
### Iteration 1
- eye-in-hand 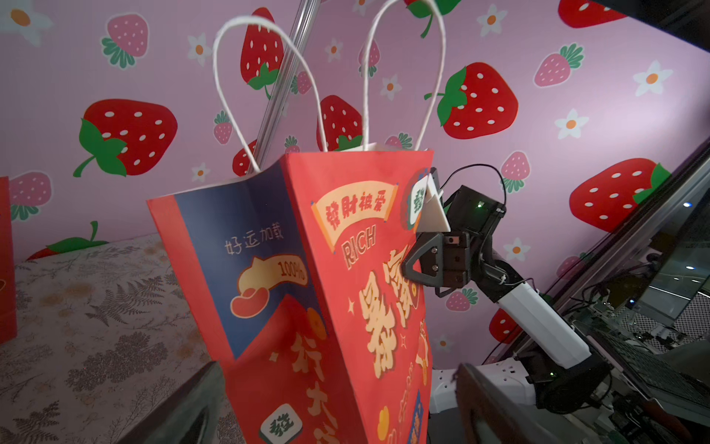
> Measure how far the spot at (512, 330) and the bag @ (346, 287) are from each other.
75.2 cm
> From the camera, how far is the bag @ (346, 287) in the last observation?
14.3 cm
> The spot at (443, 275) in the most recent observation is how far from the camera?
31.2 cm

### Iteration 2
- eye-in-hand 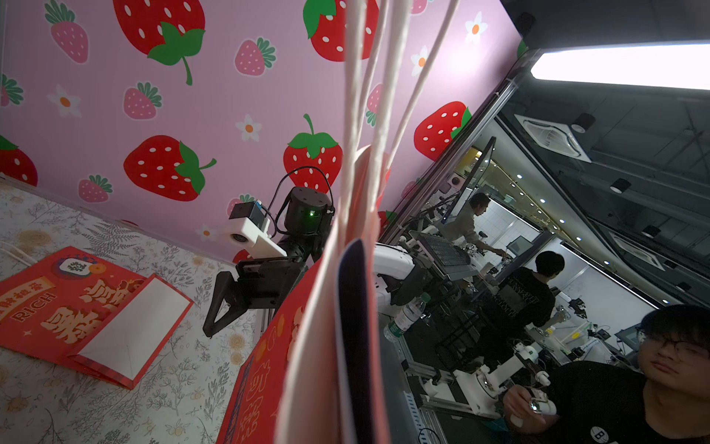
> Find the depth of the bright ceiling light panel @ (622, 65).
42.8 cm
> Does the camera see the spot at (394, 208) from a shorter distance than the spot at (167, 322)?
no
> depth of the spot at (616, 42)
43.6 cm

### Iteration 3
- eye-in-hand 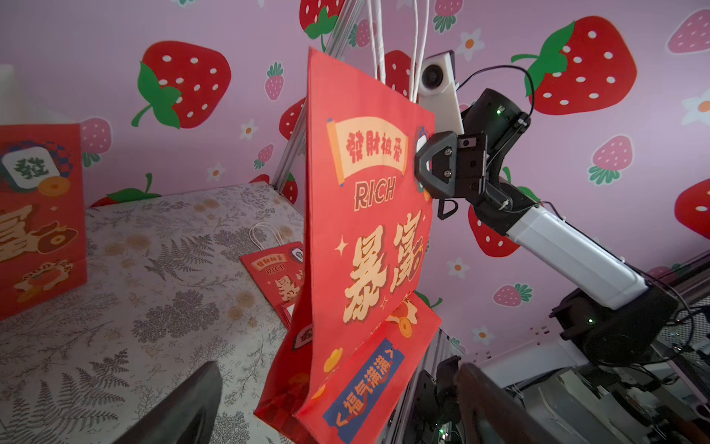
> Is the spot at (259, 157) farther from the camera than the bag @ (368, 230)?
yes
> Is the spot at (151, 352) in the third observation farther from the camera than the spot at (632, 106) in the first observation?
no
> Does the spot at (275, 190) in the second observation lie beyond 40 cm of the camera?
yes
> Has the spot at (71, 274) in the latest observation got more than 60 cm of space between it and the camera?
no
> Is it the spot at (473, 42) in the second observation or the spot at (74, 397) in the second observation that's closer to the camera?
the spot at (74, 397) in the second observation
